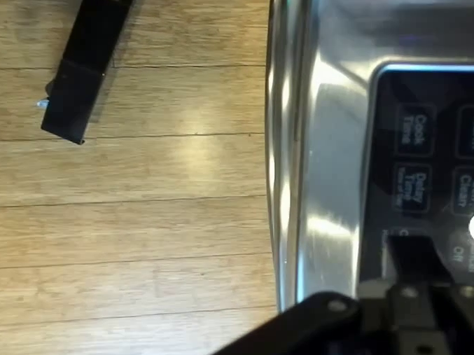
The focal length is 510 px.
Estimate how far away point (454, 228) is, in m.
0.206
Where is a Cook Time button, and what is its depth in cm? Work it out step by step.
Position in the image: (416, 115)
Edge pixels: (415, 155), (416, 104)
Span in the image = √((416 - 415)² + (155 - 104)²) = 51 px
Physical span ≈ 2.0 cm
Distance = focal length × physical span / span in the image = 510 × 2.0 / 51 = 20.0 cm
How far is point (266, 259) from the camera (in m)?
1.172
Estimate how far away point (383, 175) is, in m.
0.206
